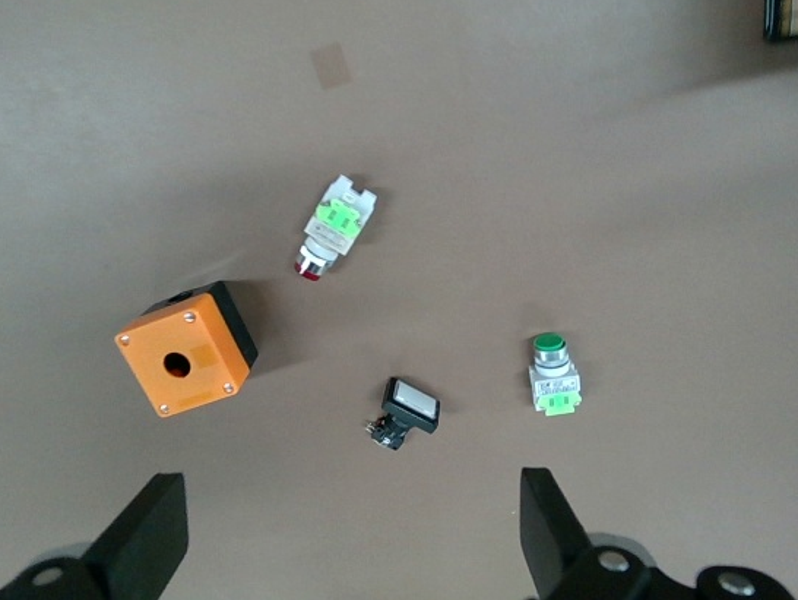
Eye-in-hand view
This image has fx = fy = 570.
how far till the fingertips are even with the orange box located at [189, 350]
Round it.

about 10 inches

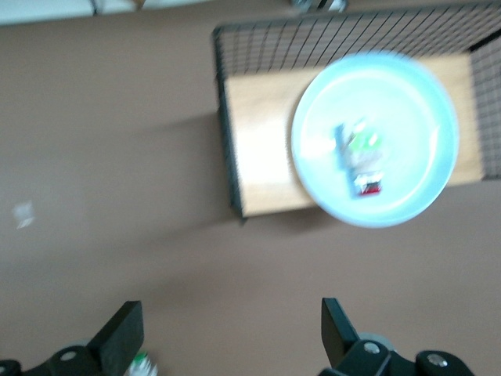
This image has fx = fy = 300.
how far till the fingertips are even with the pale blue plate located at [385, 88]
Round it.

about 8 inches

